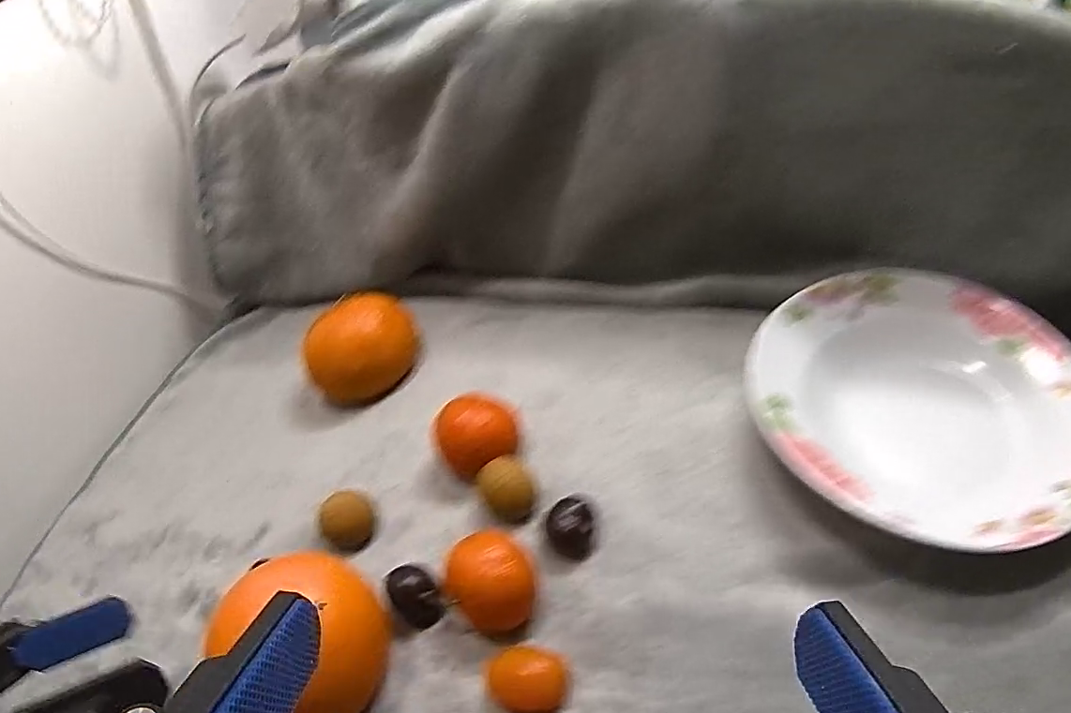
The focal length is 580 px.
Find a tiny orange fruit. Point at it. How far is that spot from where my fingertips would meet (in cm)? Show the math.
Where the fingertips would meet: pixel (557, 597), depth: about 12.9 cm
Tiny orange fruit: pixel (489, 575), depth: about 20.2 cm
Ahead = object depth - fingertip depth = 20.2 - 12.9 = 7.3 cm
Right of the fingertips: about -2.4 cm
Down from the fingertips: about 1.3 cm
Distance = sqrt(ahead^2 + right^2 + down^2) = sqrt(7.3^2 + (-2.4)^2 + 1.3^2) = 7.8 cm
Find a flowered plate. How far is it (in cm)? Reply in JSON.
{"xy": [921, 402], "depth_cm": 24.2}
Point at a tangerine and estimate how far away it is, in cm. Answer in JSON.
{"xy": [525, 676], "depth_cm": 18.3}
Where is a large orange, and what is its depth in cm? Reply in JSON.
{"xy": [363, 338], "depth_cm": 31.3}
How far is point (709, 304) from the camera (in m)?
0.333
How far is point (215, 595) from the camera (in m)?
0.255
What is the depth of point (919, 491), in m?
0.210
